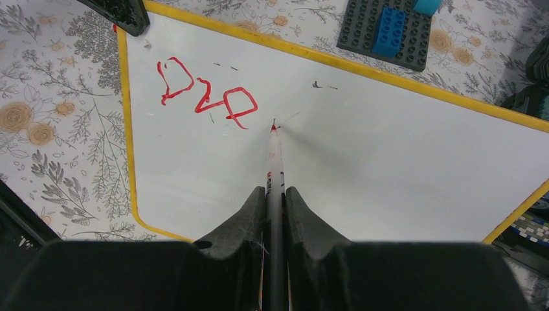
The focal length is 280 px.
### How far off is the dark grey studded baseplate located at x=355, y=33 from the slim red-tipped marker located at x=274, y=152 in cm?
30.5 cm

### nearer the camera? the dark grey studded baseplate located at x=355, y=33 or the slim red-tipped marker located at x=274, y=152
The slim red-tipped marker

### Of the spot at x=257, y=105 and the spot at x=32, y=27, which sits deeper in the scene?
The spot at x=32, y=27

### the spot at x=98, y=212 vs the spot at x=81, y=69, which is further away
The spot at x=81, y=69

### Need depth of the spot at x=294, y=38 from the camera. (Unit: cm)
39.4 cm

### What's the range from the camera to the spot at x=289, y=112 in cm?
18.7 cm

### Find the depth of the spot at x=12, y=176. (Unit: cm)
31.1 cm

